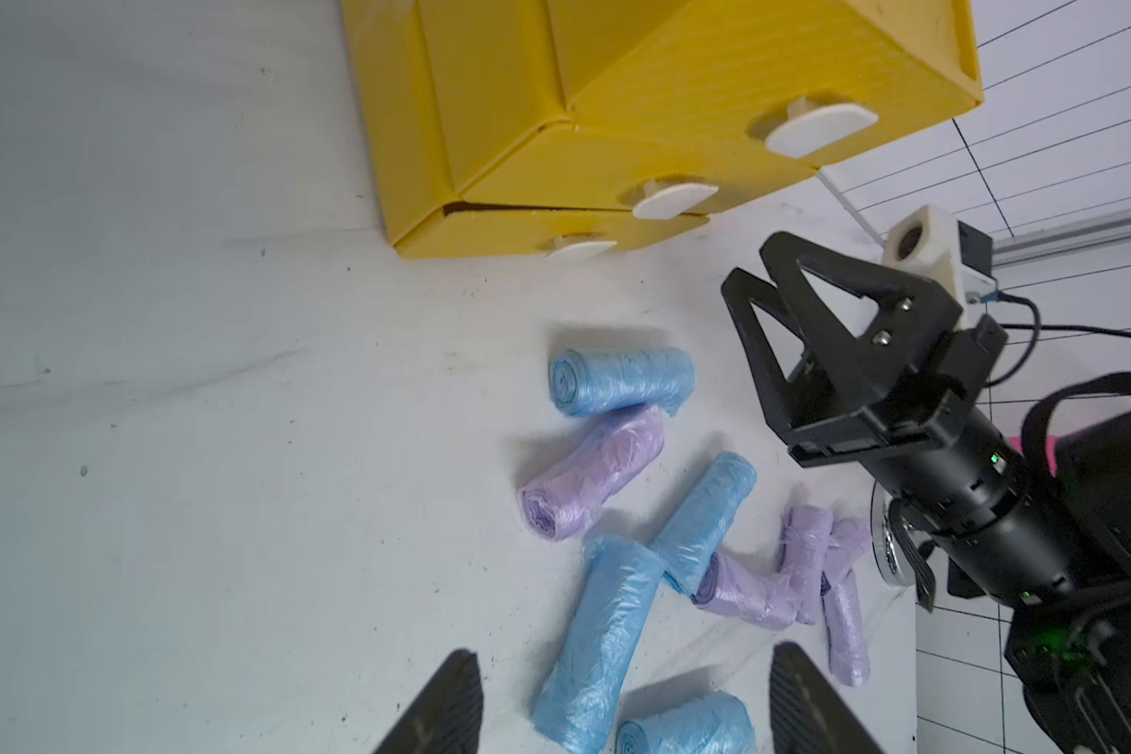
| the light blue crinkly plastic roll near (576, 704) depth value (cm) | 28.2 |
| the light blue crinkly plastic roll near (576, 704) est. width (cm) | 4.1 |
